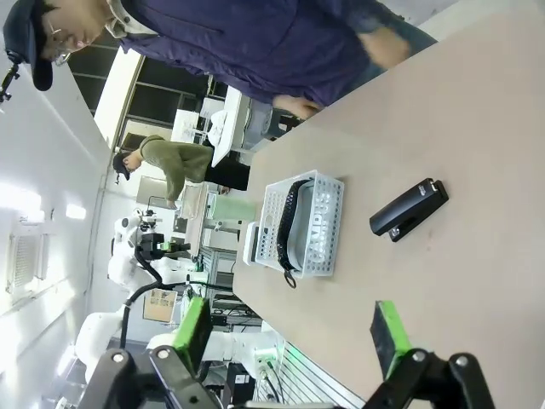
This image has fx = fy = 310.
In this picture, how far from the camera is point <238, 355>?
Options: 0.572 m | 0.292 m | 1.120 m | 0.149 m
1.120 m
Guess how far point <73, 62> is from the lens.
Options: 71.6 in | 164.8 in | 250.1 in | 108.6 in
164.8 in
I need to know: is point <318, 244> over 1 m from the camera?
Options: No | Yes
No
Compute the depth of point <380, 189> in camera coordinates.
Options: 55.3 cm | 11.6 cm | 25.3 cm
55.3 cm
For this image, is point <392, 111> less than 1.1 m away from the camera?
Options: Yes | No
Yes
